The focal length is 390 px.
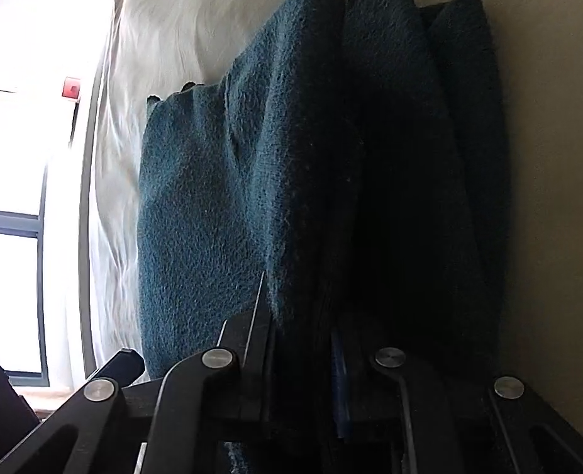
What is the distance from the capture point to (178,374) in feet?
0.241

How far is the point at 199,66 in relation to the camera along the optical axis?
26.2cm

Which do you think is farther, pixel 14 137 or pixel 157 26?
pixel 14 137

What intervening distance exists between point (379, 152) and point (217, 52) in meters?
0.175

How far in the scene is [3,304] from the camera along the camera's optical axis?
2.043 metres

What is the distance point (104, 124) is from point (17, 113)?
220.2 cm

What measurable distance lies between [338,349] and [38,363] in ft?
9.044

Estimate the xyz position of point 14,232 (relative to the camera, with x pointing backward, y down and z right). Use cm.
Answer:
(-217.9, 4.7, -189.5)

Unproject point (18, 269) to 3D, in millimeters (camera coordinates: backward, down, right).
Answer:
(-2167, 290, -1841)

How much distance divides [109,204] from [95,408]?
47.7 centimetres

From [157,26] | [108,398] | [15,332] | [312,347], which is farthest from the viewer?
[15,332]

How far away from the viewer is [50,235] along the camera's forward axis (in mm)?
2244

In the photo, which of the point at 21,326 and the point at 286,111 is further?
the point at 21,326

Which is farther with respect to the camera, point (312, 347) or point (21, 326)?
point (21, 326)

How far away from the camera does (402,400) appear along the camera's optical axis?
6.7 cm

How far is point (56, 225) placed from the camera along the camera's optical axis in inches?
89.38

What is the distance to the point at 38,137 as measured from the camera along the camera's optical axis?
7.361 feet

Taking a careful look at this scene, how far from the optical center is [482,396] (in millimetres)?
69

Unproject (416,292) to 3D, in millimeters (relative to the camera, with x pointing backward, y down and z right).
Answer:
(-105, 16, 35)

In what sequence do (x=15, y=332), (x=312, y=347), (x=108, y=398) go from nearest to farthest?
1. (x=108, y=398)
2. (x=312, y=347)
3. (x=15, y=332)

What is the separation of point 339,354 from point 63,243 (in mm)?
2538

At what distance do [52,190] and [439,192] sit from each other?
2.773 metres

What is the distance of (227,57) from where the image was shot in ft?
0.730
